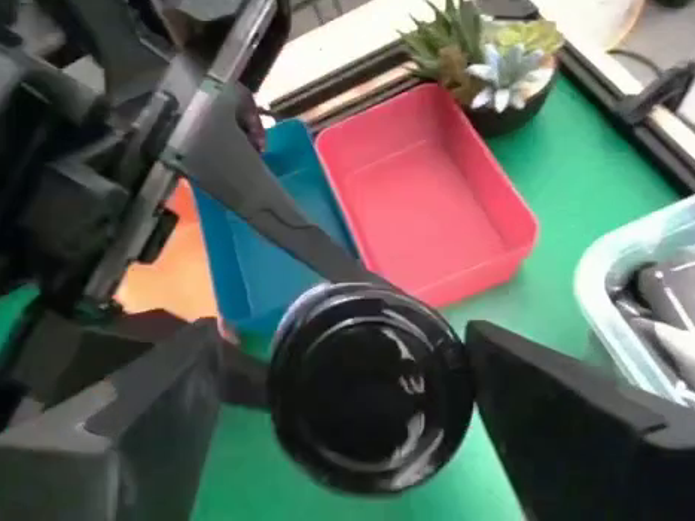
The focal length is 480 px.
The red tray at (x=429, y=201) — left of the gripper or not?
1: No 2: Yes
=> 1
The small potted plant at (x=482, y=52) — left of the gripper or not?
1: Yes 2: No
=> 2
The blue tray at (x=252, y=268) — left of the gripper or not?
1: Yes 2: No
=> 1
Ignoring left-right and up-down, how far ahead of the fingers along the gripper's pointing direction is the blue tray at (x=252, y=268)?
1: 172.3 cm 2: 35.6 cm 3: 60.2 cm 4: 101.8 cm
=> 2
How much approach distance remains between the fingertips and the red tray at (x=429, y=201)?
1: 87.4 cm 2: 35.4 cm 3: 55.6 cm
=> 2
how much up/down does the arm need to go, in the gripper frame, to face the small potted plant at (x=482, y=52) straight on
1: down: 7.4 cm 2: up: 7.4 cm
=> 2
